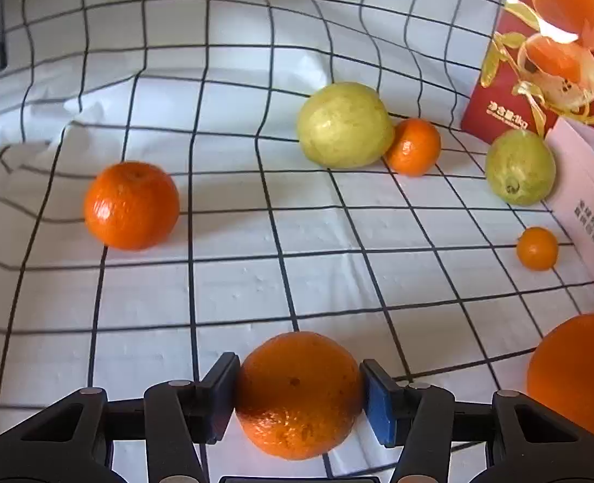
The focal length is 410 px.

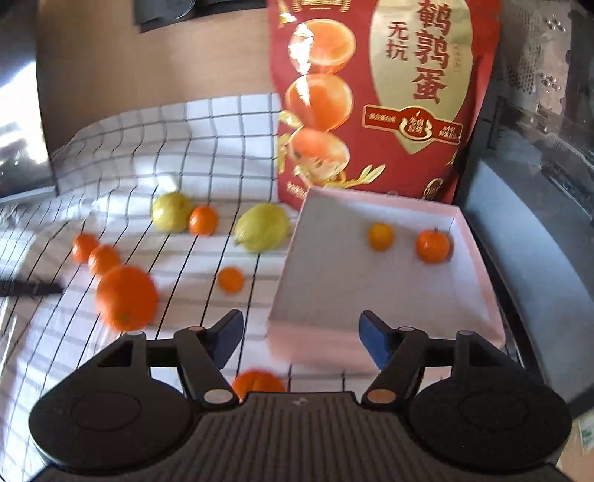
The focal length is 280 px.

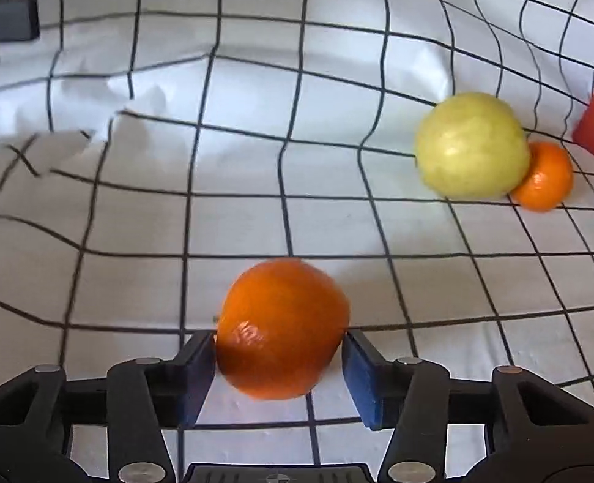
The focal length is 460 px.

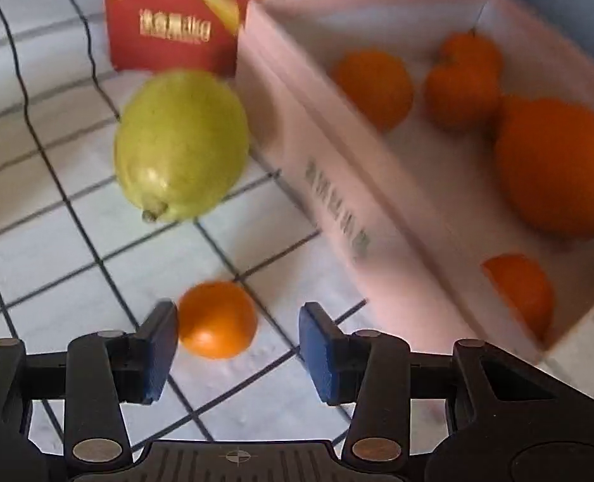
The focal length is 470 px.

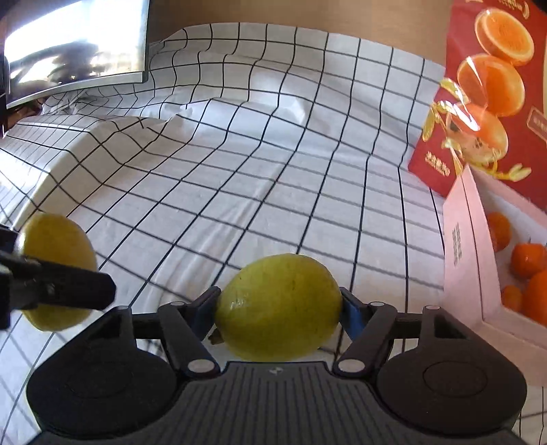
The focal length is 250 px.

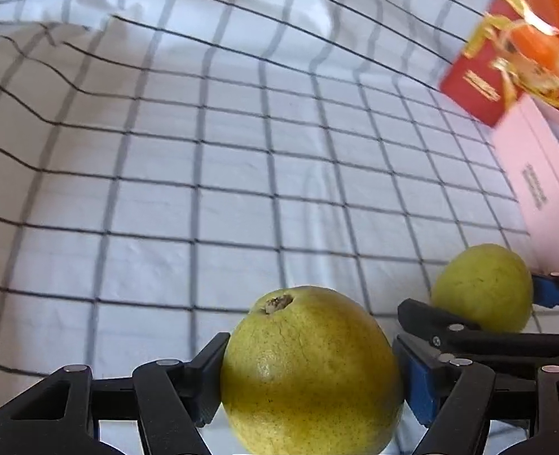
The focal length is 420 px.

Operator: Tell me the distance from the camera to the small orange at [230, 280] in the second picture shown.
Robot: approx. 284 millimetres
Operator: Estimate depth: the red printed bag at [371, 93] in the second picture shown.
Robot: approx. 255 millimetres
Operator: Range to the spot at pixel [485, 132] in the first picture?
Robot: approx. 353 millimetres
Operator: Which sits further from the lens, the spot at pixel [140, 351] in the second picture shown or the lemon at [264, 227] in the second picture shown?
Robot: the lemon at [264, 227] in the second picture shown
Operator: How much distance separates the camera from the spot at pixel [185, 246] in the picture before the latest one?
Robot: approx. 195 millimetres
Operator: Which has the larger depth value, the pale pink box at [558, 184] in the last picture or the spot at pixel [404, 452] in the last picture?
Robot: the pale pink box at [558, 184] in the last picture
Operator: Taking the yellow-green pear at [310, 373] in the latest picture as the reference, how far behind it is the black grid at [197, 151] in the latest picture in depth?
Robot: approx. 156 millimetres
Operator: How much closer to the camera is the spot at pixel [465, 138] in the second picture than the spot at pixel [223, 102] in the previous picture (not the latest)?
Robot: 49 millimetres
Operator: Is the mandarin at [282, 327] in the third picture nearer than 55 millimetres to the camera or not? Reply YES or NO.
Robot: NO
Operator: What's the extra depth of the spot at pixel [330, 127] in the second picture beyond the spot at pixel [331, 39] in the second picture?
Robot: approx. 61 millimetres
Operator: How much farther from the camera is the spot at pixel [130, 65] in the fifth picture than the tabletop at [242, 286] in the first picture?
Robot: 51 millimetres
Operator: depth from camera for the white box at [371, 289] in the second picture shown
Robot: approx. 296 millimetres
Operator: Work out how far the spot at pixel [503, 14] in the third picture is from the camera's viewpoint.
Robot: approx. 291 millimetres
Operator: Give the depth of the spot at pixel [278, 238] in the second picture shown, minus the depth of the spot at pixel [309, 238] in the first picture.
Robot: 94 millimetres
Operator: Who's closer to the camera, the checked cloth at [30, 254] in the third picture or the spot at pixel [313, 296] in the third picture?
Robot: the spot at pixel [313, 296] in the third picture
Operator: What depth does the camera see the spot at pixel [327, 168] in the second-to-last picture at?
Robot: approx. 295 millimetres
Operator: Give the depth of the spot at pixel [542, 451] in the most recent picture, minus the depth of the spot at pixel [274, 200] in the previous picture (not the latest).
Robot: -189 millimetres
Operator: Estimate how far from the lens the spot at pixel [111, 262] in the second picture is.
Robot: approx. 299 millimetres
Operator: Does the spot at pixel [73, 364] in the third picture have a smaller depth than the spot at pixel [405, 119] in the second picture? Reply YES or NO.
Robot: YES
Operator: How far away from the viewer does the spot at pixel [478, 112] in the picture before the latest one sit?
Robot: approx. 197 millimetres
